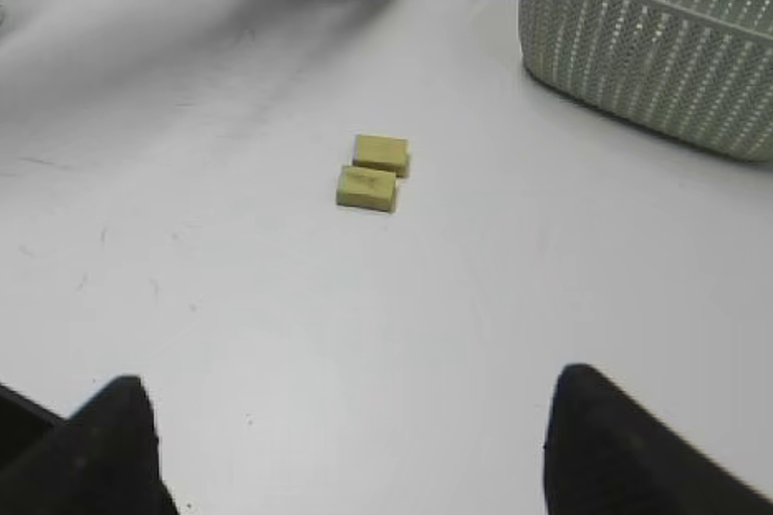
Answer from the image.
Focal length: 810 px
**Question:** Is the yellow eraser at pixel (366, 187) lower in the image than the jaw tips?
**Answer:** no

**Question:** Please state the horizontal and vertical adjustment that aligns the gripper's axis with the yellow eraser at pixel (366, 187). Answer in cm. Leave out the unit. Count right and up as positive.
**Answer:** [1.1, -7.2]

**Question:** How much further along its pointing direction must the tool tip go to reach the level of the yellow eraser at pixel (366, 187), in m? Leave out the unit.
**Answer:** 0.321

